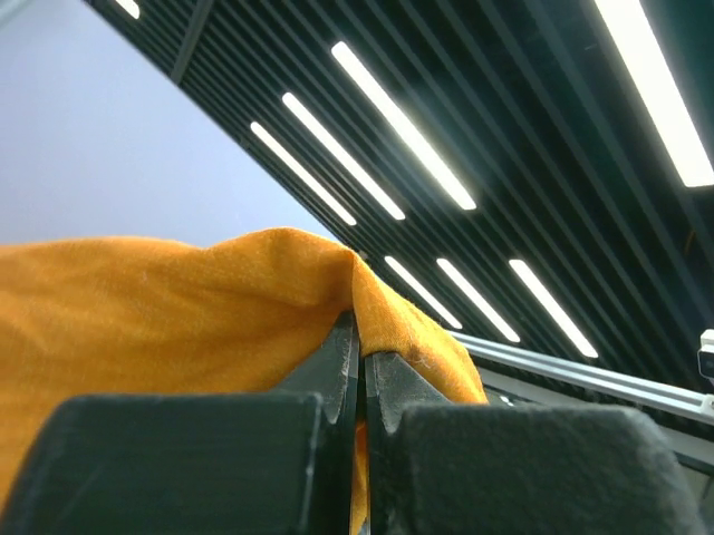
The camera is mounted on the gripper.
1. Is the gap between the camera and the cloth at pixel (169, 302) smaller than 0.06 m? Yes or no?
No
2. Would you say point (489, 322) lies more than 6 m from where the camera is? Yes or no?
No
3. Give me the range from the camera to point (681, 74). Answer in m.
~1.32 m
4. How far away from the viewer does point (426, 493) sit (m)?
~0.03 m
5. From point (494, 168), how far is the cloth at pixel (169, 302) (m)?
~2.20 m
